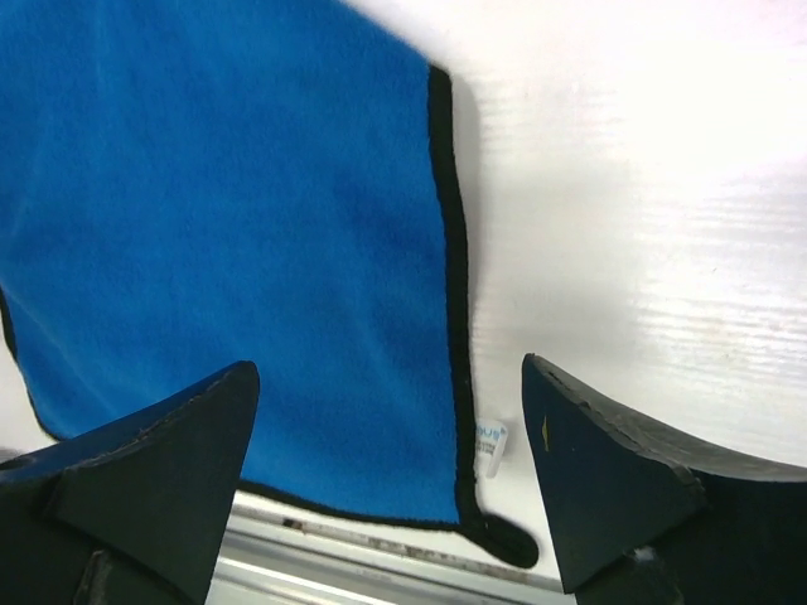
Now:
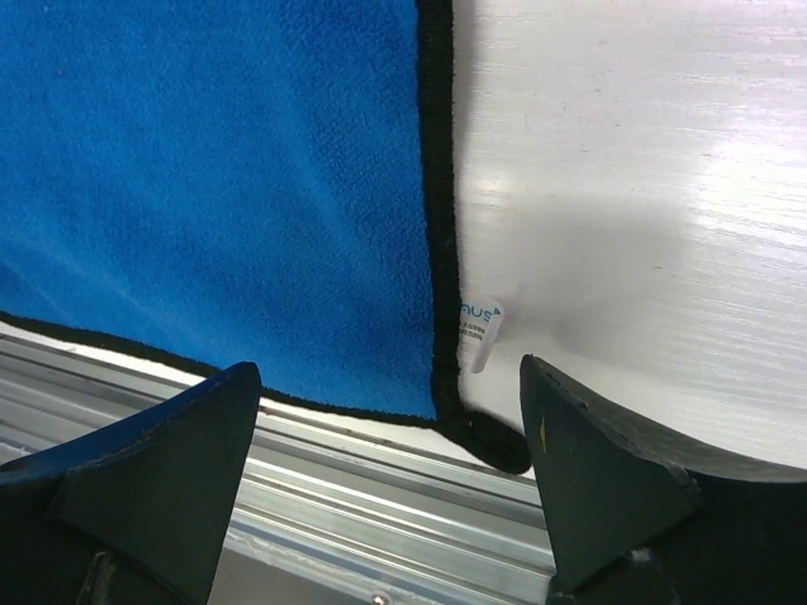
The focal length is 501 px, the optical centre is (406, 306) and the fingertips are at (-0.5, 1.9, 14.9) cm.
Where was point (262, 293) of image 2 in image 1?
[322, 421]
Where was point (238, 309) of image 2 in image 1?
[302, 435]
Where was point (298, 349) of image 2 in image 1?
[349, 466]
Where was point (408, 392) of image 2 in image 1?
[437, 499]
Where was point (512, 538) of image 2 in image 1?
out of view
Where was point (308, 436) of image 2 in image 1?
[340, 553]
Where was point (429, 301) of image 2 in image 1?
[453, 424]
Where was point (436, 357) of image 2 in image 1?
[459, 469]
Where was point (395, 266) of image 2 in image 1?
[428, 399]
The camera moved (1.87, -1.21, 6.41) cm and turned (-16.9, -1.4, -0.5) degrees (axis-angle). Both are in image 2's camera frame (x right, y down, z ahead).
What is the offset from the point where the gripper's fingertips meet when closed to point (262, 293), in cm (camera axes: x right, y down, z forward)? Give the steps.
Same point in image 1: (322, 421)
Lens distortion: small
Without the rotation = (322, 421) rotated by (16.9, 1.4, 0.5) degrees = (336, 270)
Parallax in x = 336 − 262 = 74 px
Pixels from centre = 336 − 406 = -70 px
Depth = (focal length × move right − pixels from centre × move ahead) / parallax = (501 × 1.87 − (-70) × 6.41) / 74 = (936.87 − (-448.7)) / 74 = 1385.57 / 74 = 18.7 cm
Right of the camera = (x − centre x) × depth / focal length = (262 − 406) × 18.7 / 501 = -5.4 cm
Down from the camera = (y − centre y) × depth / focal length = (293 − 306) × 18.7 / 501 = -0.5 cm
From the fingertips = (right, down, depth) − fingertips = (-5.4, -0.5, 18.7) − (-0.5, 1.9, 14.9) = (-4.9, -2.4, 3.8) cm
Between the fingers? no
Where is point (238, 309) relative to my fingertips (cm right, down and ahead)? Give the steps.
Same point in image 1: (302, 435)
Lens distortion: small
Without the rotation = (302, 435) rotated by (16.9, 1.4, 0.5) degrees = (317, 283)
Parallax in x = 317 − 238 = 79 px
Pixels from centre = 317 − 406 = -89 px
Depth = (focal length × move right − pixels from centre × move ahead) / parallax = (501 × 1.87 − (-89) × 6.41) / 79 = (936.87 − (-570.49)) / 79 = 1507.36 / 79 = 19.1 cm
Right of the camera = (x − centre x) × depth / focal length = (238 − 406) × 19.1 / 501 = -6.4 cm
Down from the camera = (y − centre y) × depth / focal length = (309 − 306) × 19.1 / 501 = 0.1 cm
From the fingertips = (right, down, depth) − fingertips = (-6.4, 0.1, 19.1) − (-0.5, 1.9, 14.9) = (-5.9, -1.8, 4.2) cm
Between the fingers? no
